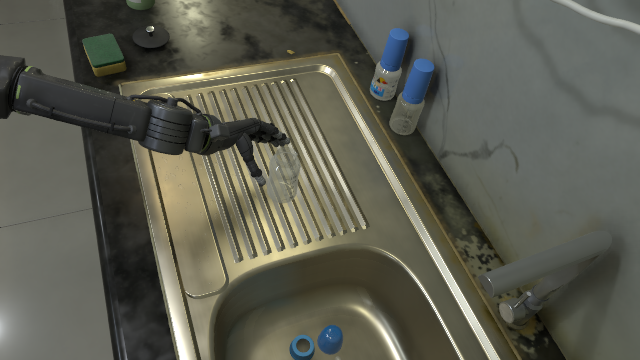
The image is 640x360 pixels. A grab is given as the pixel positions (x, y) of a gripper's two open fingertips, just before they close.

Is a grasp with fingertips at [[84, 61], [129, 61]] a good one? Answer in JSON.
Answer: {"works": true}

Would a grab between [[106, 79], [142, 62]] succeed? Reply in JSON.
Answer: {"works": false, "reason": "slips"}

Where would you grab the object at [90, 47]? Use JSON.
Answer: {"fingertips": [[84, 62], [125, 54]]}

